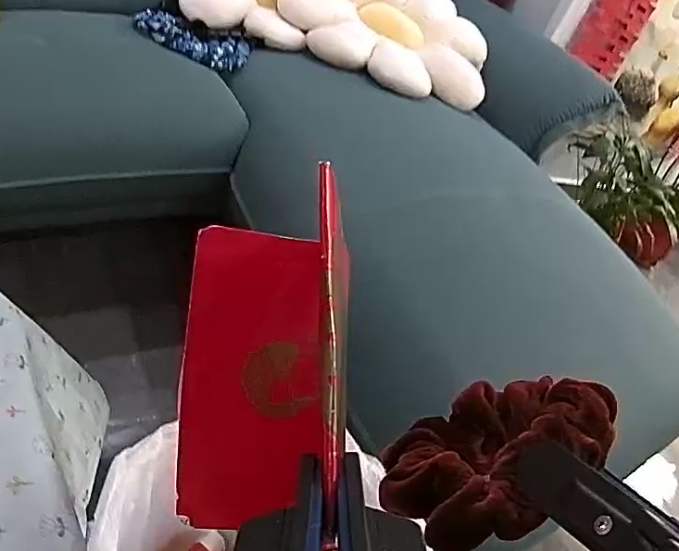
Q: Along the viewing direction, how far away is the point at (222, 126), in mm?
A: About 941 mm
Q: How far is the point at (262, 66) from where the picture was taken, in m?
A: About 1.110 m
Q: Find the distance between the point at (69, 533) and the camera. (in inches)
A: About 13.1 in
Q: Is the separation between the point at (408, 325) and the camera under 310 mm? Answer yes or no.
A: No
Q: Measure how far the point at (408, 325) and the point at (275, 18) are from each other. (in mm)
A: About 872 mm
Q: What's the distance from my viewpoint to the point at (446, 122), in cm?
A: About 118.3 cm
